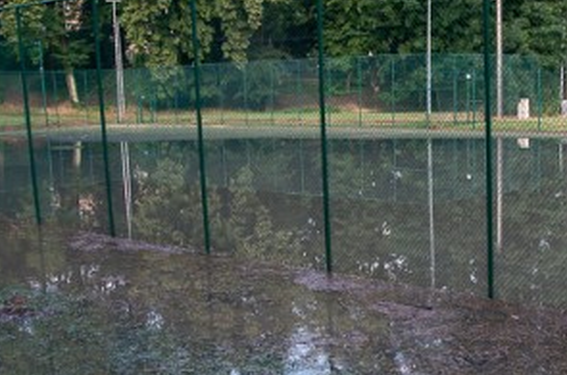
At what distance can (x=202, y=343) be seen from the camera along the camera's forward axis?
7.59 meters

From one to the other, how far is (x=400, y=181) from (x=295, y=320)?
36.7 ft

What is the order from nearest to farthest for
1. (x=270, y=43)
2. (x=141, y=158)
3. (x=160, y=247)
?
(x=160, y=247) < (x=141, y=158) < (x=270, y=43)

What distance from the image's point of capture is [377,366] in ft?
21.9

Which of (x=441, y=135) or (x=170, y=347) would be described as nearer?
(x=170, y=347)

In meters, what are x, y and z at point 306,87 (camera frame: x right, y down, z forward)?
(0.98, -4.04, 39.32)

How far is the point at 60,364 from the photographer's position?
23.8ft

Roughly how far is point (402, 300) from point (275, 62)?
31.5 m

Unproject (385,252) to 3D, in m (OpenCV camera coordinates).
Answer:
(1.22, 0.78, 11.35)

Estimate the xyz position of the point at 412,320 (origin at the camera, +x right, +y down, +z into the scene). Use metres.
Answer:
(1.07, 1.11, 7.86)

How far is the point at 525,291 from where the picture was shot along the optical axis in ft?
29.1

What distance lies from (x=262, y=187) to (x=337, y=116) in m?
19.5

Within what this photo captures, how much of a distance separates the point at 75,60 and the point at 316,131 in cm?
1479

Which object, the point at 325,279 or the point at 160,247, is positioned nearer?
the point at 325,279

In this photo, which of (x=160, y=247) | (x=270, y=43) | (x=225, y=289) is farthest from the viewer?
(x=270, y=43)

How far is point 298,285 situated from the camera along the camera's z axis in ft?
31.1

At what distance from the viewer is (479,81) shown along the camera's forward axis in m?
35.2

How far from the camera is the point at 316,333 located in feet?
25.1

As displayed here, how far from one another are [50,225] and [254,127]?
2455cm

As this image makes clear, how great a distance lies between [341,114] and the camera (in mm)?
37974

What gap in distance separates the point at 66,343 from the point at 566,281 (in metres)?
4.78

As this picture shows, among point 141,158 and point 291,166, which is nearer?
point 291,166

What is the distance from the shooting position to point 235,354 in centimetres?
721
